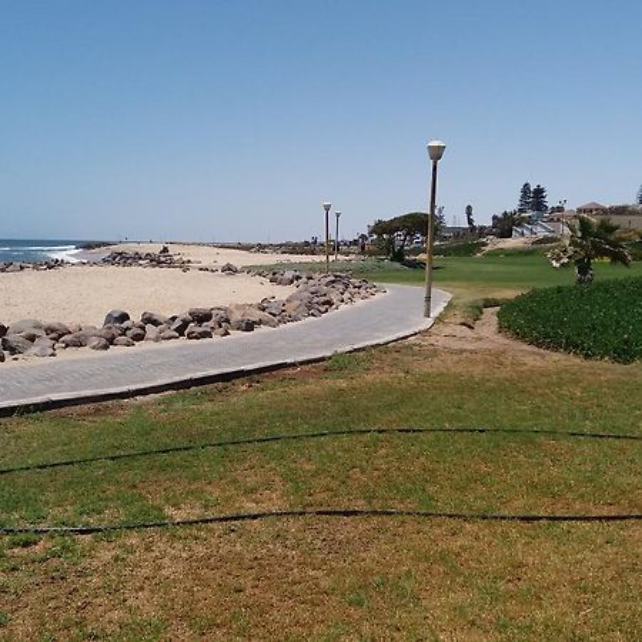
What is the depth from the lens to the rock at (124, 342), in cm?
1228.1
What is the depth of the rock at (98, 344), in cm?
1192.2
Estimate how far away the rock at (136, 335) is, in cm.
1267.6
